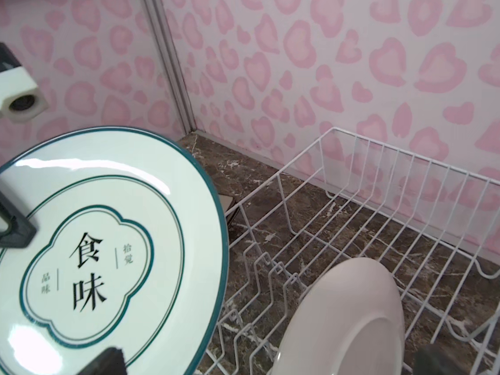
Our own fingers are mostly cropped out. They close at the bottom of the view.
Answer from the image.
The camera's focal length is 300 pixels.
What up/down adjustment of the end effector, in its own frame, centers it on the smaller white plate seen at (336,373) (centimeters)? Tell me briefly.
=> It's 14 cm down.
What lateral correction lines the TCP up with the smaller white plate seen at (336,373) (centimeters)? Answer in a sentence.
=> The TCP must translate sideways to align with the smaller white plate seen at (336,373), by 5 cm to the right.
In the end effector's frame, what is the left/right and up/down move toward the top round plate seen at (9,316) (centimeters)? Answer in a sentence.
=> The gripper should go 16 cm to the left and 6 cm down.
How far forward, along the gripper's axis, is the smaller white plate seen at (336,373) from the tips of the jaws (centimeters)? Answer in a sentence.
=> The axial distance from the jaws to the smaller white plate seen at (336,373) is 9 cm.
